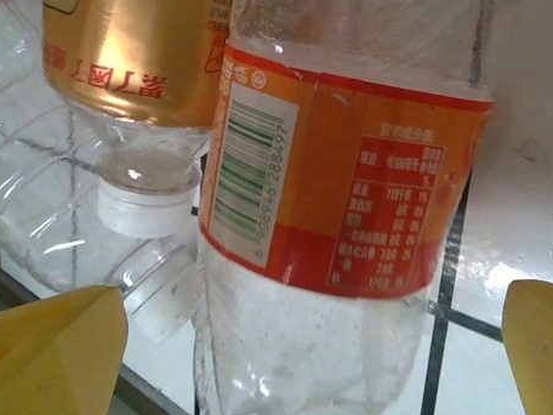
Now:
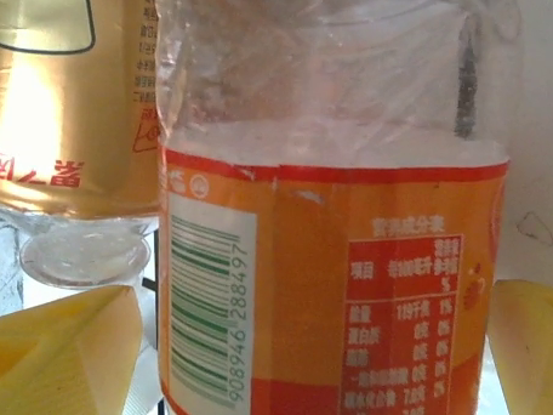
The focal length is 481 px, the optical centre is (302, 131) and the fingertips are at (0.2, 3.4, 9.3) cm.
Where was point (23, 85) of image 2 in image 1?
[123, 11]
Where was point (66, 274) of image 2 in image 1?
[135, 182]
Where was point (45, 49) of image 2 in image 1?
out of view
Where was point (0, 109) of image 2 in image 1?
[104, 30]
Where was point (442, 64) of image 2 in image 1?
[455, 18]
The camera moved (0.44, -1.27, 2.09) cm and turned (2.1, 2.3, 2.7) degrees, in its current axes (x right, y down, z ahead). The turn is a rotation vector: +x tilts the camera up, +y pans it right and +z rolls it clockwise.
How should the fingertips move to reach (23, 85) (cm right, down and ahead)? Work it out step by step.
Match in image 1: (123, 11)
Lens distortion: small
With the camera's turn undone = (123, 11) rotated by (-2.1, -2.3, -2.7) degrees = (97, 37)
Parallax in x = 97 - 23 = 74 px
Pixels from centre = 97 - 302 = -205 px
Depth = (focal length × move right - pixels from centre × move ahead) / parallax = (481 × 0.44 - (-205) × 2.09) / 74 = (211.64 - (-428.45)) / 74 = 640.09 / 74 = 8.6 cm
Right of the camera = (x - centre x) × depth / focal length = (23 - 302) × 8.6 / 481 = -5.0 cm
Down from the camera = (y - centre y) × depth / focal length = (85 - 131) × 8.6 / 481 = -0.8 cm
From the fingertips = (right, down, depth) - fingertips = (-5.0, -0.8, 8.6) - (0.2, 3.4, 9.3) = (-5.2, -4.2, -0.7) cm
Between the fingers? no
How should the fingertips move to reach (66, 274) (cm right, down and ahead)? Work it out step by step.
Match in image 1: (135, 182)
Lens distortion: small
With the camera's turn undone = (135, 182) rotated by (-2.1, -2.3, -2.7) degrees = (115, 209)
Parallax in y = 209 - 274 = -65 px
Pixels from centre = 209 - 131 = 78 px
Depth = (focal length × move down - pixels from centre × move ahead) / parallax = (481 × (-1.27) - 78 × 2.09) / (-65) = (-610.87 - 163.02) / (-65) = -773.89 / (-65) = 11.9 cm
Right of the camera = (x - centre x) × depth / focal length = (66 - 302) × 11.9 / 481 = -5.8 cm
Down from the camera = (y - centre y) × depth / focal length = (274 - 131) × 11.9 / 481 = 3.5 cm
From the fingertips = (right, down, depth) - fingertips = (-5.8, 3.5, 11.9) - (0.2, 3.4, 9.3) = (-6.0, 0.1, 2.6) cm
Between the fingers? no
